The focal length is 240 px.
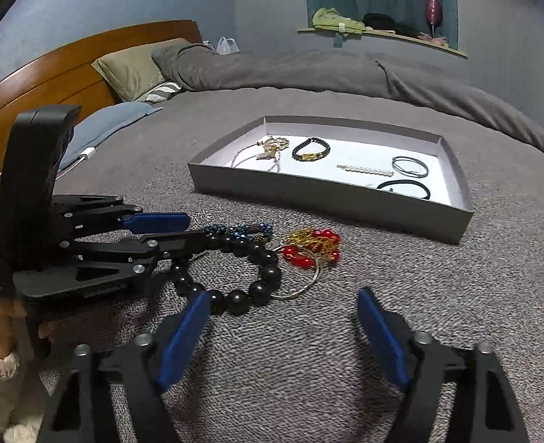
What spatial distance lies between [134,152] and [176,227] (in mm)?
358

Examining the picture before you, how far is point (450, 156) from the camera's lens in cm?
22.3

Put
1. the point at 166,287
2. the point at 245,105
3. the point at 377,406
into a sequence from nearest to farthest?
the point at 377,406 → the point at 166,287 → the point at 245,105

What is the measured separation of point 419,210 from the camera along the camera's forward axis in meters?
0.159

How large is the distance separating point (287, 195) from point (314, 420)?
0.178 m

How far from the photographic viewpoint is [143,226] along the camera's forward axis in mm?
172

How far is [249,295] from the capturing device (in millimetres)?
138

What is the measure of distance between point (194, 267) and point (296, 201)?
106 millimetres

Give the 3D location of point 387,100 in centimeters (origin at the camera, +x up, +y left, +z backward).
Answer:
(36.3, -33.6, -56.9)

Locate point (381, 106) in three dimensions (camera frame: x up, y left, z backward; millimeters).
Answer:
(304, -280, -513)

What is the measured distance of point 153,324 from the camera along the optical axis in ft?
0.436

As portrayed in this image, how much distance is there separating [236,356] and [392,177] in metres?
0.241

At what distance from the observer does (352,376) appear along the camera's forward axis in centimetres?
9.7

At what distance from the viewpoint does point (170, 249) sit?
0.149m

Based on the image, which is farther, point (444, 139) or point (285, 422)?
point (444, 139)

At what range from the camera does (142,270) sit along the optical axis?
4.43 inches

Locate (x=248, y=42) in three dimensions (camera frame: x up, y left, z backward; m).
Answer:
(1.887, 0.263, -1.934)

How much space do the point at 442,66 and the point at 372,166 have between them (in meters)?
2.243

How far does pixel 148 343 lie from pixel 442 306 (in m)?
0.163

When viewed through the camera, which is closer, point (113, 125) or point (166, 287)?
point (166, 287)

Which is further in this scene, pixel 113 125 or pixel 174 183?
pixel 113 125

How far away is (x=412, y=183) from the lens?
0.753ft

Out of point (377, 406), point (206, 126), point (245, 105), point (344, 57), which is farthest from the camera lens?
point (344, 57)
